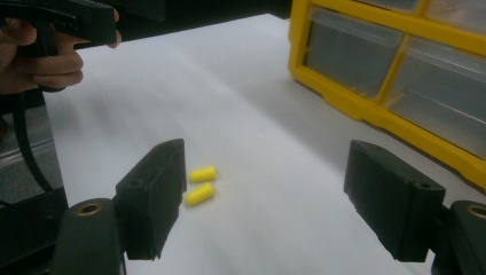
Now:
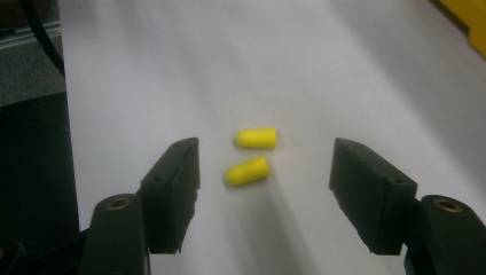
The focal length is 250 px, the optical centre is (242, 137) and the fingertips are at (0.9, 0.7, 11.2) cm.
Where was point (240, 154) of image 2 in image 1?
[193, 188]
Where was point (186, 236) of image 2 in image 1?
[166, 242]
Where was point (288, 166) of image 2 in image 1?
[228, 189]
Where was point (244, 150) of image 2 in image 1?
[194, 184]
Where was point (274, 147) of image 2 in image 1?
[215, 178]
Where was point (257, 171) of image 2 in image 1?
[206, 193]
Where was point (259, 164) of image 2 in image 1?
[207, 188]
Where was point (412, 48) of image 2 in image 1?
[294, 110]
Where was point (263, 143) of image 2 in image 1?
[207, 176]
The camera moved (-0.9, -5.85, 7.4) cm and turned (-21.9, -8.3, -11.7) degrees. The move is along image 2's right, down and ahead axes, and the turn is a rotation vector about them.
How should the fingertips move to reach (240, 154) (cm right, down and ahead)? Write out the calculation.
Same point in image 1: (193, 188)
Lens distortion: small
With the camera's turn undone = (193, 188) rotated by (21.9, 8.3, 11.7) degrees = (231, 85)
Shift in y = 85 - 154 = -69 px
Pixels from centre = 85 - 137 = -52 px
Depth = (focal length × move down - pixels from centre × move ahead) / shift = (250 × (-5.85) - (-52) × 7.4) / (-69) = (-1462.5 - (-384.8)) / (-69) = -1077.7 / (-69) = 15.6 cm
Right of the camera = (x - centre x) × depth / focal length = (240 - 242) × 15.6 / 250 = -0.1 cm
Down from the camera = (y - centre y) × depth / focal length = (154 - 137) × 15.6 / 250 = 1.1 cm
Offset = (right, down, depth) - fingertips = (-0.1, 1.1, 15.6) - (0.9, 0.7, 11.2) = (-1.0, 0.4, 4.4) cm
Between the fingers? no
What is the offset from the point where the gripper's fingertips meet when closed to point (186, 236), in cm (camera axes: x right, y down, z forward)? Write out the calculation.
Same point in image 1: (166, 242)
Lens distortion: small
With the camera's turn undone = (166, 242) rotated by (21.9, 8.3, 11.7) degrees = (200, 128)
Shift in y = 128 - 236 = -108 px
Pixels from centre = 128 - 137 = -9 px
Depth = (focal length × move down - pixels from centre × move ahead) / shift = (250 × (-5.85) - (-9) × 7.4) / (-108) = (-1462.5 - (-66.6)) / (-108) = -1395.9 / (-108) = 12.9 cm
Right of the camera = (x - centre x) × depth / focal length = (186 - 242) × 12.9 / 250 = -2.9 cm
Down from the camera = (y - centre y) × depth / focal length = (236 - 137) × 12.9 / 250 = 5.1 cm
Offset = (right, down, depth) - fingertips = (-2.9, 5.1, 12.9) - (0.9, 0.7, 11.2) = (-3.8, 4.4, 1.7) cm
Between the fingers? no
